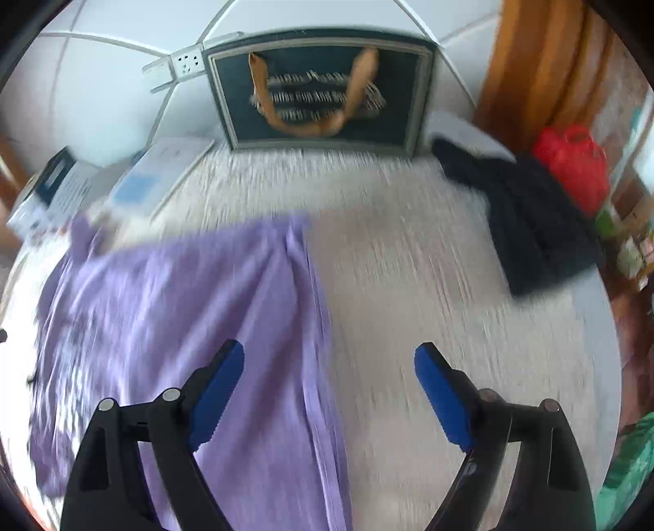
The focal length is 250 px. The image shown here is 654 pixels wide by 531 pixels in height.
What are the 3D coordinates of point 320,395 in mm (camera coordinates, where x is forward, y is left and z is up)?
(192, 5, -96)

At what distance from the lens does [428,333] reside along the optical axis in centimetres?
21.2

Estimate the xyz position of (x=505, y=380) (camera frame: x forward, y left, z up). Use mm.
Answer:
(186, -174, -99)

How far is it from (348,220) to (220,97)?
24.0 cm

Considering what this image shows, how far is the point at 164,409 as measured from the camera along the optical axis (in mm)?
61

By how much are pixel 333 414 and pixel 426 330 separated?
11.1 cm

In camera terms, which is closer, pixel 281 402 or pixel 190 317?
pixel 281 402

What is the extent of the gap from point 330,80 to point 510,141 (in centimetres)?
63.7

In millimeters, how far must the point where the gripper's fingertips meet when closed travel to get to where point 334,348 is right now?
84

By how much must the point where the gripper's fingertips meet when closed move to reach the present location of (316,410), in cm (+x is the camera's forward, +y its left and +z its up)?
(5.7, 1.0, -7.1)

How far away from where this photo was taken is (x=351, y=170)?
1.013ft

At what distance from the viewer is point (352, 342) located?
0.212 metres

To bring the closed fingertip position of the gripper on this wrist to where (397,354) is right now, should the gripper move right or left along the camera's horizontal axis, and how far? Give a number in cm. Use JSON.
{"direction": "right", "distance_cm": 6.0}

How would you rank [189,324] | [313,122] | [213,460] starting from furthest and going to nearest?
[313,122]
[189,324]
[213,460]

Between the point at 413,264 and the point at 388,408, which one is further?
the point at 413,264

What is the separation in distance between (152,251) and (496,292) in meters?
0.407

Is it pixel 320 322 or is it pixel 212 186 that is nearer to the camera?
pixel 320 322

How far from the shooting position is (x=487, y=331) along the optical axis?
209 millimetres

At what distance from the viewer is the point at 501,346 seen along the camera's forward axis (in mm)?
201

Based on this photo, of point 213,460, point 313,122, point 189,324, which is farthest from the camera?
point 313,122

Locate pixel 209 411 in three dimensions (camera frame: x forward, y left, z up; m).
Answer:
(0.072, 0.041, -0.046)

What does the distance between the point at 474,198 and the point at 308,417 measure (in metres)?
0.327

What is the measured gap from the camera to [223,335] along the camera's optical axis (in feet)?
0.706

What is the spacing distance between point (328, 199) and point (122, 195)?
346 mm

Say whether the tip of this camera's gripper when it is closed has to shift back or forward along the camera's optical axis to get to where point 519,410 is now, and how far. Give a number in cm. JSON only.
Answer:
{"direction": "back", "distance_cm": 7.1}

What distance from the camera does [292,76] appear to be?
0.219 m

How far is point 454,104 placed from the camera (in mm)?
522
